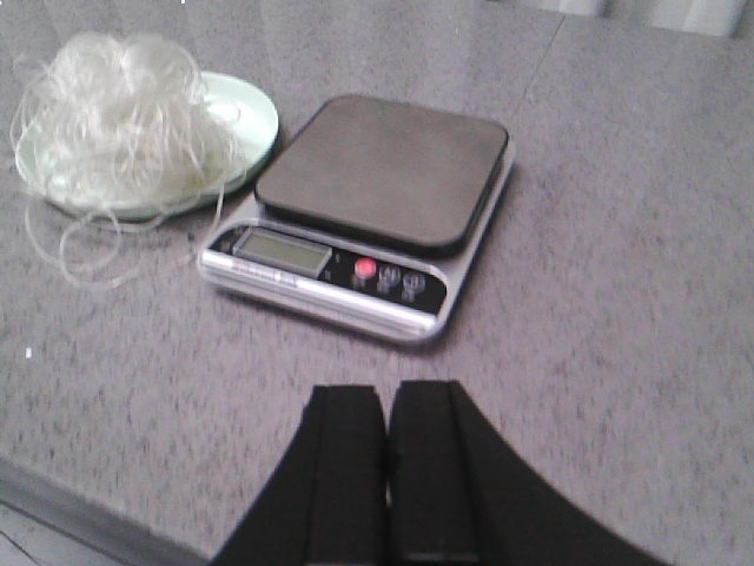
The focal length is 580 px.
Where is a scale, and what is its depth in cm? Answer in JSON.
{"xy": [357, 232], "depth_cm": 34.0}
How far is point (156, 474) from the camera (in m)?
0.264
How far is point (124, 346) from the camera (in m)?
0.316
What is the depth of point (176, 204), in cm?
38.3
